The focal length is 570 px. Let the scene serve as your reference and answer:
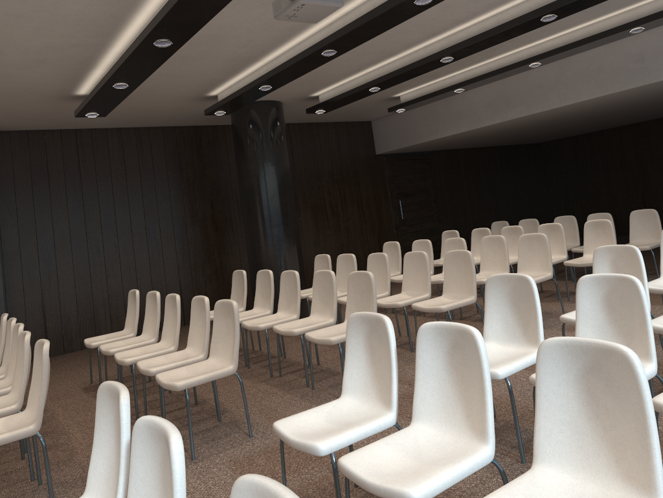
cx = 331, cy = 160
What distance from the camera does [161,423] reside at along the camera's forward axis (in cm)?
161

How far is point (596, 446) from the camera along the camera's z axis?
181 centimetres

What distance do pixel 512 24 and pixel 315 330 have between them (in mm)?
3342

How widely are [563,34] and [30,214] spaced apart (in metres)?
7.40

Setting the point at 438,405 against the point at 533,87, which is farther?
the point at 533,87

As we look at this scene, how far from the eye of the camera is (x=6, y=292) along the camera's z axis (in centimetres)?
756

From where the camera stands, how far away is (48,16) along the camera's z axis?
4.24 m

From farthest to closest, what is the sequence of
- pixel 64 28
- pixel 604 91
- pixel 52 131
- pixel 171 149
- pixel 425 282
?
pixel 171 149
pixel 52 131
pixel 604 91
pixel 425 282
pixel 64 28

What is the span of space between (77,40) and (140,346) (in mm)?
2792

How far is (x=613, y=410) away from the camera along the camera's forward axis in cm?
179

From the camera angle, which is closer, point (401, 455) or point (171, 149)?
point (401, 455)

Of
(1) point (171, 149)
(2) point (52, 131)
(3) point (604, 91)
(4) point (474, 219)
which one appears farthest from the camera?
(4) point (474, 219)

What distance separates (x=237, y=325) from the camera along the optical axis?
3.95m

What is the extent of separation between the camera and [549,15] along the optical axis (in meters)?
5.19

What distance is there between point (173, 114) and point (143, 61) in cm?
348

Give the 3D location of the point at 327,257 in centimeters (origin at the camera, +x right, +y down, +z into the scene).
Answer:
(-5, 124, 732)

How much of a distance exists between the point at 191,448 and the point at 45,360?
3.49ft

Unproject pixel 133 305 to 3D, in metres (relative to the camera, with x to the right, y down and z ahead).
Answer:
(-2.13, 1.55, 6.12)

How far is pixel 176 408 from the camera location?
470 cm

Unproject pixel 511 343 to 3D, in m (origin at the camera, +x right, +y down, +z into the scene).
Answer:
(1.10, 1.10, 3.45)

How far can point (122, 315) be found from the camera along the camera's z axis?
27.3ft

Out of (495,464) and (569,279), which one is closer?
(495,464)

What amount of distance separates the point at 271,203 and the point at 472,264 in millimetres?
3513
